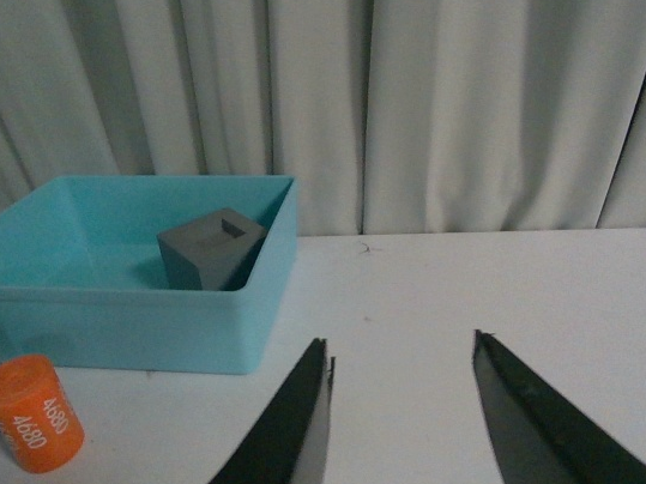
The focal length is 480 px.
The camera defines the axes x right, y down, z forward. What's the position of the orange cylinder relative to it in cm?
[-22.3, 10.8, 32.9]
